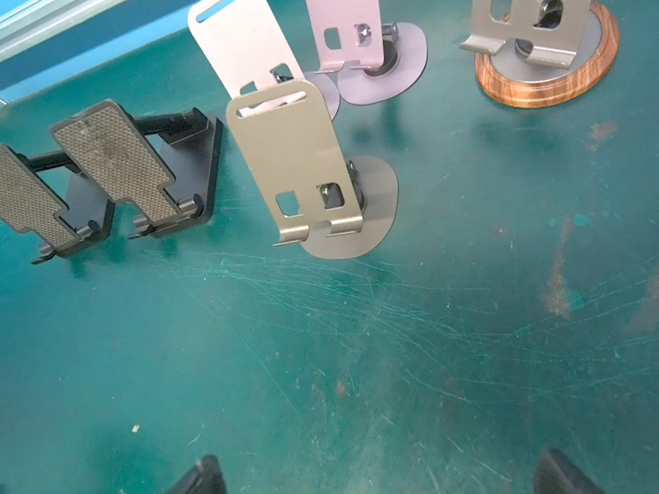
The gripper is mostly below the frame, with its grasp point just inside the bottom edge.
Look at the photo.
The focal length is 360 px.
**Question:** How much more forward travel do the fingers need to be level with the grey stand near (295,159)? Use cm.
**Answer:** 14.8 cm

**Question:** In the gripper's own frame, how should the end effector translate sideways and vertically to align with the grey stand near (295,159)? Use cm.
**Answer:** left by 4.1 cm / up by 4.6 cm

